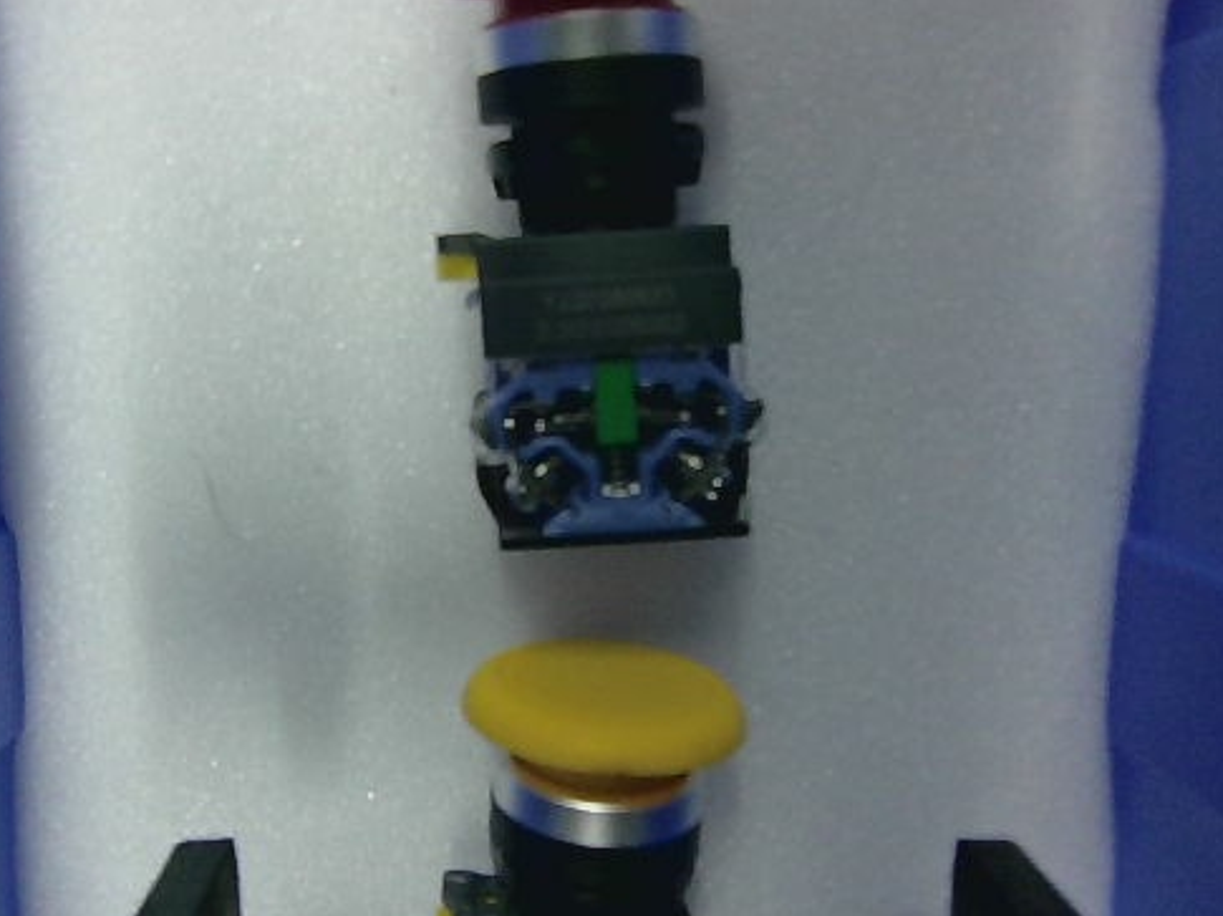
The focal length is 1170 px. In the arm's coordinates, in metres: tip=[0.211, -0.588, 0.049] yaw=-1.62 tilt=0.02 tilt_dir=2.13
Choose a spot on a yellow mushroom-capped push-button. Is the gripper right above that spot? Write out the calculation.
Yellow mushroom-capped push-button: at (603, 758)
Spot straight below the gripper: (606, 862)
Error right in the picture ≈ -0.001 m
Error up in the picture ≈ 0.018 m
Picture right, in the arm's axes = (cos(yaw), sin(yaw)) = (cos(-1.62), sin(-1.62)) = (-0.049, -0.999)
Picture up, in the arm's axes = (-sin(yaw), cos(yaw)) = (0.999, -0.049)
Move = error right × picture right + error up × picture up = -0.001 × (-0.049, -0.999) + 0.018 × (0.999, -0.049) = (0.018, 0.000) m
New position = tip + move = (0.211, -0.588) + (0.018, 0.000) = (0.229, -0.588) m
Length of the move = √(0.018² + 0.000²) = 0.018 m
Lined up (within 0.02 m)? 0.018 < 0.02, so yes
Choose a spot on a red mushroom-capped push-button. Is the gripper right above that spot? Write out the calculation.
Red mushroom-capped push-button: at (588, 240)
Spot straight below the gripper: (606, 862)
Error right in the picture ≈ -0.002 m
Error up in the picture ≈ 0.084 m
Picture right, in the arm's axes = (cos(yaw), sin(yaw)) = (cos(-1.62), sin(-1.62)) = (-0.049, -0.999)
Picture up, in the arm's axes = (-sin(yaw), cos(yaw)) = (0.999, -0.049)
Move = error right × picture right + error up × picture up = -0.002 × (-0.049, -0.999) + 0.084 × (0.999, -0.049) = (0.084, -0.002) m
New position = tip + move = (0.211, -0.588) + (0.084, -0.002) = (0.295, -0.590) m
Length of the move = √(0.084² + (-0.002)²) = 0.084 m
Lined up (within 0.02 m)? 0.084 ≥ 0.02, so no
